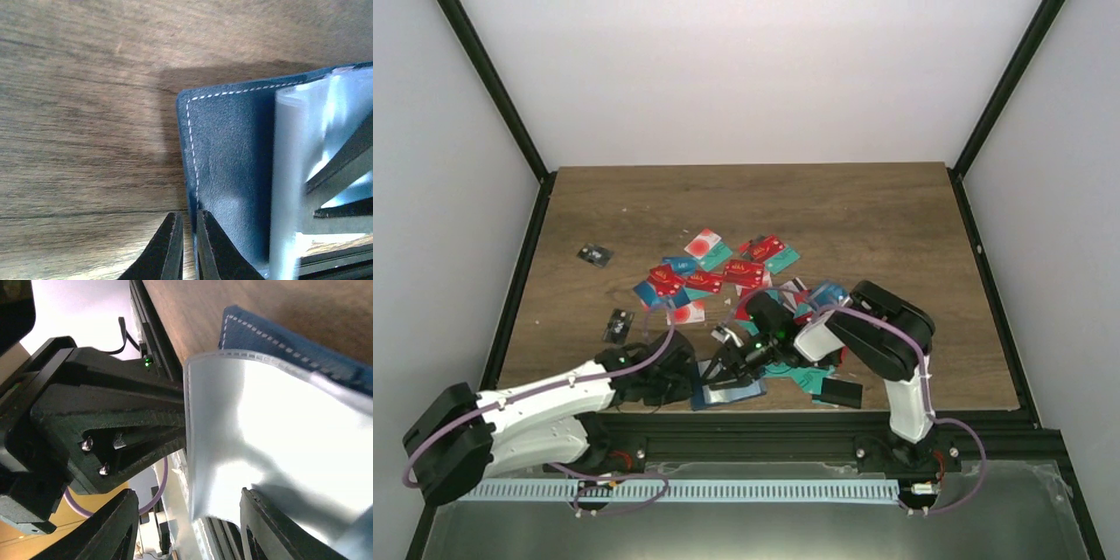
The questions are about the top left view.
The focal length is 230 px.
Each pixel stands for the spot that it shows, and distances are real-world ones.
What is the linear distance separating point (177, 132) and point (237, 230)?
5.6 centimetres

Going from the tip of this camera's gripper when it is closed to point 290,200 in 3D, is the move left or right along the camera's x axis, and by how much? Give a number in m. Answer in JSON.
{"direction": "right", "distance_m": 0.046}

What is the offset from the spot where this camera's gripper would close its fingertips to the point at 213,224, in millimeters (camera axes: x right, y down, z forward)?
(8, -7, -18)

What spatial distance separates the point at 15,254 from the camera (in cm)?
8.7

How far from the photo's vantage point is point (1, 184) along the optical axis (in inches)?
3.13

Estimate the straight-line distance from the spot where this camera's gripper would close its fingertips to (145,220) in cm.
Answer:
2.1

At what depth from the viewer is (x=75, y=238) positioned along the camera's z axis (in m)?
0.093

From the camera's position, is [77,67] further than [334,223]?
No

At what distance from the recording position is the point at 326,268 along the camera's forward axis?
0.170 metres

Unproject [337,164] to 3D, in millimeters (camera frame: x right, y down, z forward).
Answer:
(65, 10, 99)

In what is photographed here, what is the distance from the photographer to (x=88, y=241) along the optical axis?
96 mm

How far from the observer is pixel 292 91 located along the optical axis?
0.313 feet

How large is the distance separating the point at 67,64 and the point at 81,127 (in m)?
0.022

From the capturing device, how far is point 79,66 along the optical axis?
0.258 ft

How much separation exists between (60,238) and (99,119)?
5.1 cm

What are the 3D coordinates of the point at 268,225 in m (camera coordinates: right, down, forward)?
(0.041, 0.043, 0.118)

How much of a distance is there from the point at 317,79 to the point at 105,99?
3.70 inches

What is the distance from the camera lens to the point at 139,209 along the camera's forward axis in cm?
10.0

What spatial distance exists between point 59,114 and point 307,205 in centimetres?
11.1

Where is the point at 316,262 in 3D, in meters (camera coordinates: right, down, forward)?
(0.092, 0.087, 0.163)

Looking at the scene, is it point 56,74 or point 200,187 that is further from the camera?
point 200,187

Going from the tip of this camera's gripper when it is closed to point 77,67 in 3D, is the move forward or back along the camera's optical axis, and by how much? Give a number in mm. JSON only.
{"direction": "back", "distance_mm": 17}

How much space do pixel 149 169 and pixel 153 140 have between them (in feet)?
0.042

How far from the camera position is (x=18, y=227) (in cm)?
8.5

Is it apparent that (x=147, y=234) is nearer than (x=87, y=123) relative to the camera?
No
